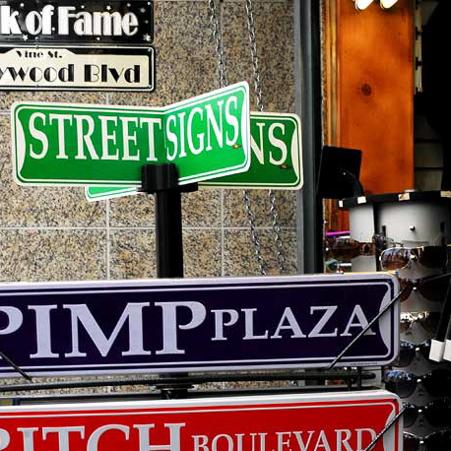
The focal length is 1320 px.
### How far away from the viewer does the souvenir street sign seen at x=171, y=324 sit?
About 5.7 feet.

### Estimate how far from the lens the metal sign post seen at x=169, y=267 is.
About 6.3 feet.

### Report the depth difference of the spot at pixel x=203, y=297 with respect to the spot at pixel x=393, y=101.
About -7.2 feet.

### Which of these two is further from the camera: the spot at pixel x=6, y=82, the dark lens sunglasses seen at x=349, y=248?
The spot at pixel x=6, y=82.

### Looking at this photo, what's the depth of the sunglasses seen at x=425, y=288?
About 10.1 feet.

